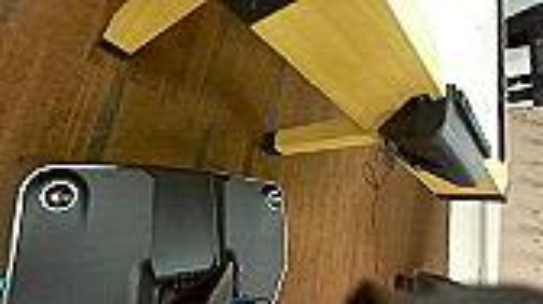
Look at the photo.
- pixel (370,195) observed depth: 185.0 cm.
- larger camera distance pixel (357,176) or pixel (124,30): Pixel (357,176).
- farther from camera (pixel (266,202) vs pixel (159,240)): Pixel (266,202).
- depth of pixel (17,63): 71.4 cm.
